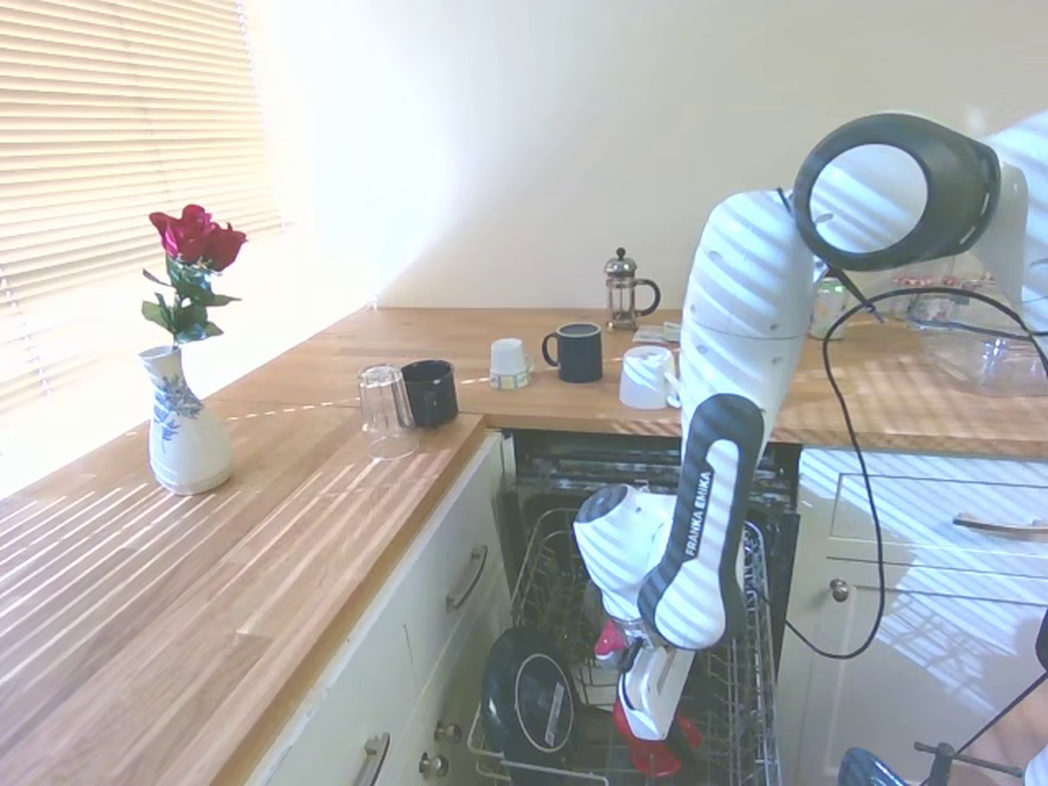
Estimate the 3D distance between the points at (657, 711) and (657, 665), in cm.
4.6
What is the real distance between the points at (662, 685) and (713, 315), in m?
0.42
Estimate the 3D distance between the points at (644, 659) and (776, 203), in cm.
49.6
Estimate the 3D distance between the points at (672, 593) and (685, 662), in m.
0.23
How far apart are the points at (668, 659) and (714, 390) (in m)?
0.36
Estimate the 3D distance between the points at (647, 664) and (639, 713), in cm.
5.0
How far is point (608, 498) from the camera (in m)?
0.72
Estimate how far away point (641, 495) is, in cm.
71.5
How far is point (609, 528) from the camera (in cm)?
69.2
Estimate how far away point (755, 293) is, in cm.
54.9
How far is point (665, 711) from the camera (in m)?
0.72
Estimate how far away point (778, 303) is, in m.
0.55
